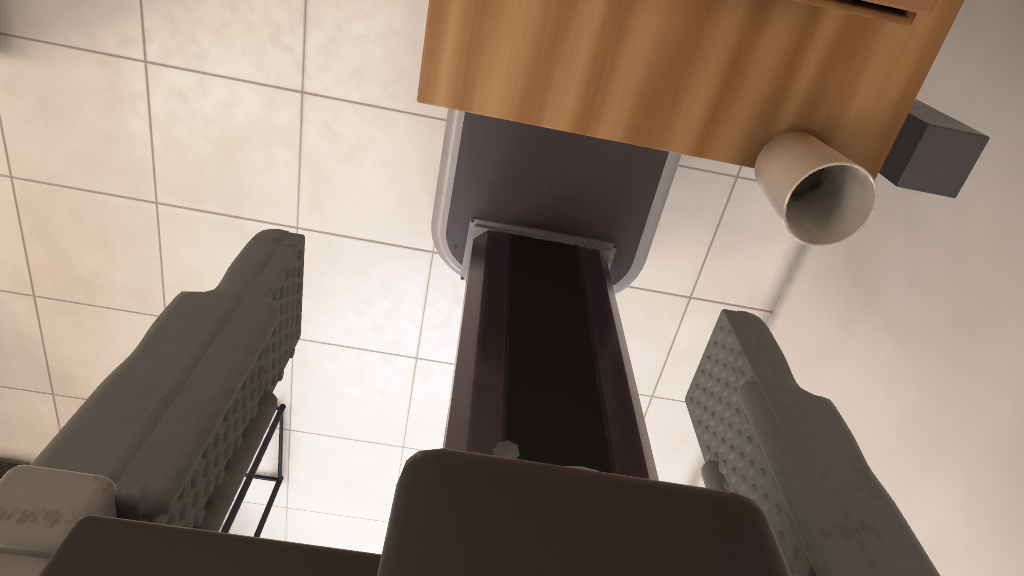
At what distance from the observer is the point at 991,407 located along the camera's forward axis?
910 mm

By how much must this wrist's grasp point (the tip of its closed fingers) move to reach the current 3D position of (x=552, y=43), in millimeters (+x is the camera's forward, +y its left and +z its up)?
(370, -33, 200)

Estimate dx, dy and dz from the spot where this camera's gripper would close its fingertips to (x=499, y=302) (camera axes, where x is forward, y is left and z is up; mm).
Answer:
(820, 17, -13)

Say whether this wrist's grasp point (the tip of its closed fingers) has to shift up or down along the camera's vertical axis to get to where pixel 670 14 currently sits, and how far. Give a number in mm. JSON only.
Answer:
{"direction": "up", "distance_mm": 218}

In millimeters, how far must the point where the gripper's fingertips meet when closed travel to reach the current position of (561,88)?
426

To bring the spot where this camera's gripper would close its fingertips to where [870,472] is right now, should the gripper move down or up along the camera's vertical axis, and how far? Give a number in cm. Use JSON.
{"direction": "down", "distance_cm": 2.3}

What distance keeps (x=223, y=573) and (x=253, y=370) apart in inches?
2.47

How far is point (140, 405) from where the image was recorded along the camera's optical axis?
94mm

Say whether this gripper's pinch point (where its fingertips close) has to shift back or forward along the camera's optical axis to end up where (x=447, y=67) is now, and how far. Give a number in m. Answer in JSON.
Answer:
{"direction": "forward", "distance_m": 0.380}

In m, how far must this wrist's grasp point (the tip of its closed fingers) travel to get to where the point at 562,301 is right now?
0.860

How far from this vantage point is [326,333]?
5.297ft

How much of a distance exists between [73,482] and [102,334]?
1.807 metres

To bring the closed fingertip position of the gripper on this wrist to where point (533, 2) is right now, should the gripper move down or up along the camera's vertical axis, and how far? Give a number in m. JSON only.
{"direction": "up", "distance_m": 0.226}

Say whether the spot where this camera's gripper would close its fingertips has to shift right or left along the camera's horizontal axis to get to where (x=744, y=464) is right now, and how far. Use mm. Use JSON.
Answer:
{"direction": "right", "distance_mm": 46}

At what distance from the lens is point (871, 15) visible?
385 millimetres

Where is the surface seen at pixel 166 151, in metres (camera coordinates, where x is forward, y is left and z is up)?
(1.389, 0.714, 0.282)

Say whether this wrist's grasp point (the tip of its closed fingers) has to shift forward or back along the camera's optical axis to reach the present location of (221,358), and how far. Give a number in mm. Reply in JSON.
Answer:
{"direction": "back", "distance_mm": 51}

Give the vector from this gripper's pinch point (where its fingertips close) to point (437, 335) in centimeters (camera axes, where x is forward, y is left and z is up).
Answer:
(145.6, 17.8, -10.6)

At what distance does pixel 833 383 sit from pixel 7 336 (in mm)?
1870

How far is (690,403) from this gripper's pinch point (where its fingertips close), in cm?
4.9
